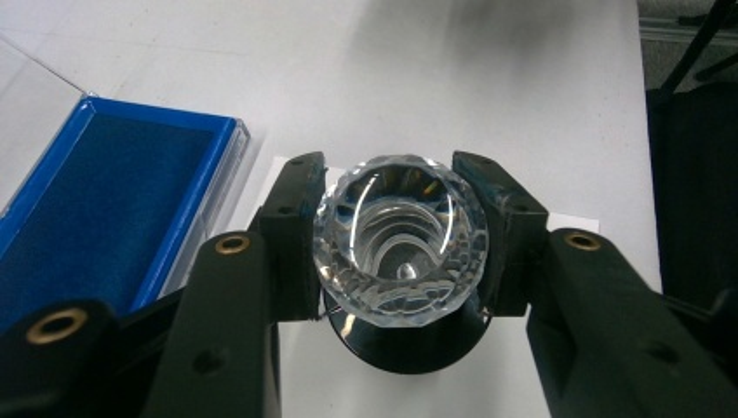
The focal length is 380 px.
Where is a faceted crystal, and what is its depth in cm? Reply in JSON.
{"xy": [401, 223], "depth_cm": 10.2}
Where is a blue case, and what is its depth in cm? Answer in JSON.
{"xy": [126, 182], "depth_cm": 16.7}
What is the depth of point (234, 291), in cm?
6.6
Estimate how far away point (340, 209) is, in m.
0.10
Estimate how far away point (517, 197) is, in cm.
8.8
